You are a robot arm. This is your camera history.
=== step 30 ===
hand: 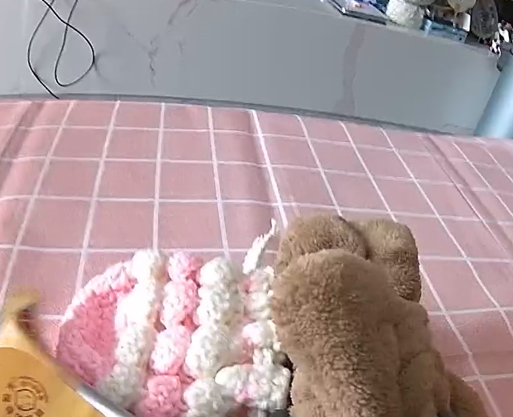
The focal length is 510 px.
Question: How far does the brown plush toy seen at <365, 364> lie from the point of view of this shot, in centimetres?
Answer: 10.5

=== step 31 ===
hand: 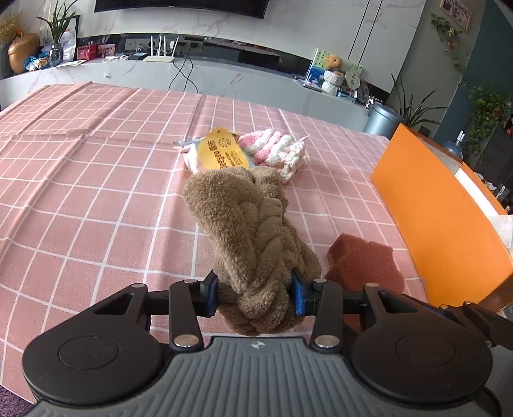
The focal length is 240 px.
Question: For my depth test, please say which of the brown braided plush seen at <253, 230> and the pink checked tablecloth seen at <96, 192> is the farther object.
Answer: pink checked tablecloth

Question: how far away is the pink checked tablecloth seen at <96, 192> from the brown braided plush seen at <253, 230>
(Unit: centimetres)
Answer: 19.7

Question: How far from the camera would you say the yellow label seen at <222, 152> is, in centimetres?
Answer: 25.4

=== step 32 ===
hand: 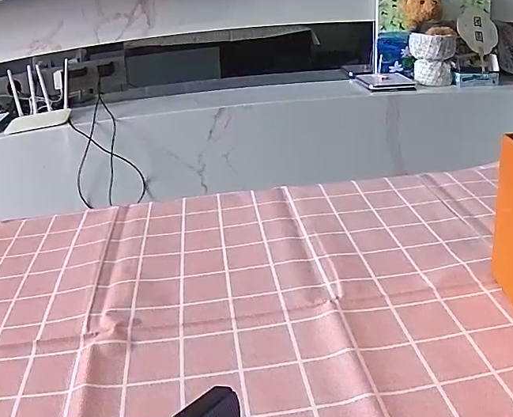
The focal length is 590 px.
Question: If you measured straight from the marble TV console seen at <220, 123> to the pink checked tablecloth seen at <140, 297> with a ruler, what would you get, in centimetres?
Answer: 117.9

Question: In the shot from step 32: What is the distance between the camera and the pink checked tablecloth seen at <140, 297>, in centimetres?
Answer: 46.3

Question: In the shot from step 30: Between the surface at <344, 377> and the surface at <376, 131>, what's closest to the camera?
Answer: surface at <344, 377>

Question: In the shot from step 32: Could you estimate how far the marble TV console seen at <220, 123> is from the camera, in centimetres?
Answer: 160.3

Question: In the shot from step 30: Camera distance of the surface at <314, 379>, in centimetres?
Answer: 10.8

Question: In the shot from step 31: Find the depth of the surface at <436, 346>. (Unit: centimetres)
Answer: 4.8

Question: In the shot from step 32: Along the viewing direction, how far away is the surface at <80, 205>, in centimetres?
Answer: 165.4

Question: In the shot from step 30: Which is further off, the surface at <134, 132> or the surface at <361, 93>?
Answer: surface at <361, 93>

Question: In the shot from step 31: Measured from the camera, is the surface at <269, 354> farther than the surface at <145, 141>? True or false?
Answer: False.

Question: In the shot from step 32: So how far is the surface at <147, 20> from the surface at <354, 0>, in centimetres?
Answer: 63.7

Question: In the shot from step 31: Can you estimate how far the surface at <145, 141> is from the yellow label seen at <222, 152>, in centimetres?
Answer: 13.4

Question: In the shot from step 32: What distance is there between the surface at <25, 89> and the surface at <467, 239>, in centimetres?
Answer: 160.9

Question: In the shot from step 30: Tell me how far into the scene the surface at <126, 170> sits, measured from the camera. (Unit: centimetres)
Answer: 32.1

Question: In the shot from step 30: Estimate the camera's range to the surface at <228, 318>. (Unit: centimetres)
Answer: 17.9

